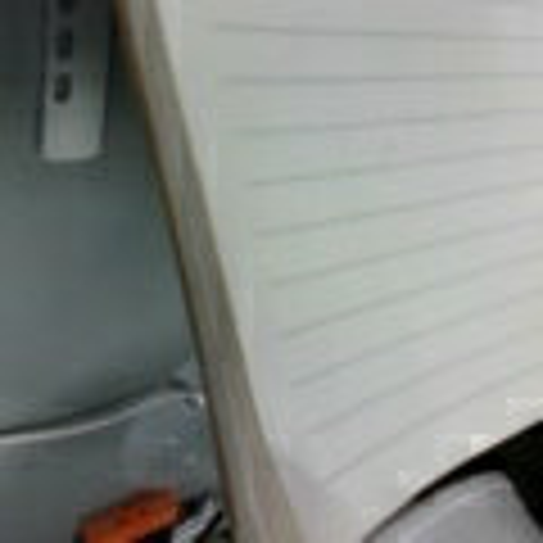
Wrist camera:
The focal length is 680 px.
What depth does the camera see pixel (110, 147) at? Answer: I'd estimate 268mm.
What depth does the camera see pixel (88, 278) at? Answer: I'd estimate 299mm.
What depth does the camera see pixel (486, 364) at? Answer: I'd estimate 144mm.
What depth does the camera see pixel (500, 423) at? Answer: I'd estimate 145mm.
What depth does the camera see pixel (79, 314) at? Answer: I'd estimate 307mm.
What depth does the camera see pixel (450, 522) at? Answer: I'd estimate 286mm.
